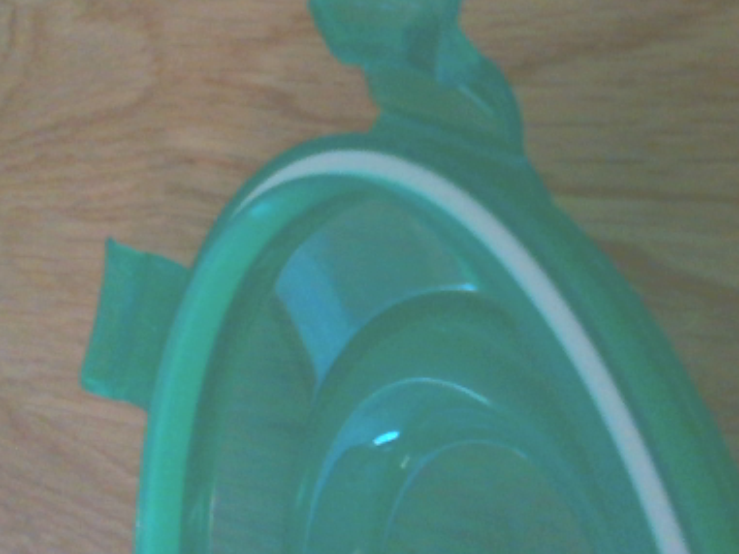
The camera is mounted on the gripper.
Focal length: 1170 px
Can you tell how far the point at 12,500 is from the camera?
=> 31.3 cm
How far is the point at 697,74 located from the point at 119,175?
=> 14.6 cm
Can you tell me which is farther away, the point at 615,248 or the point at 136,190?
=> the point at 136,190
